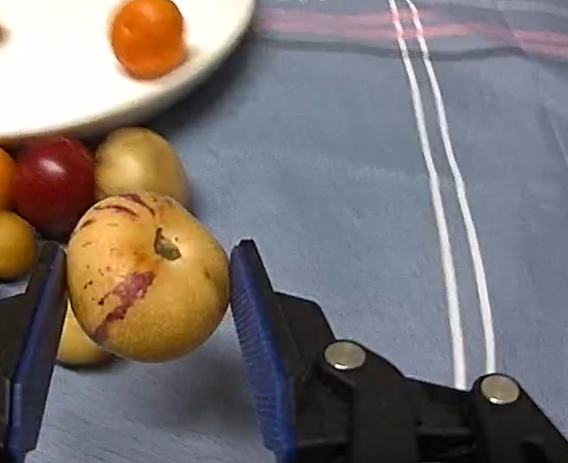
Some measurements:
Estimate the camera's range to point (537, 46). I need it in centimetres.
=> 31.0 centimetres
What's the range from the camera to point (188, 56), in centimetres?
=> 28.9 centimetres
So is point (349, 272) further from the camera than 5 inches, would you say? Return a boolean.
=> true
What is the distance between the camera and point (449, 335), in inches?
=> 7.9 inches
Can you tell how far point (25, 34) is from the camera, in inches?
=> 12.1 inches
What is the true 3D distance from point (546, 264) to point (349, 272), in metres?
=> 0.094 metres
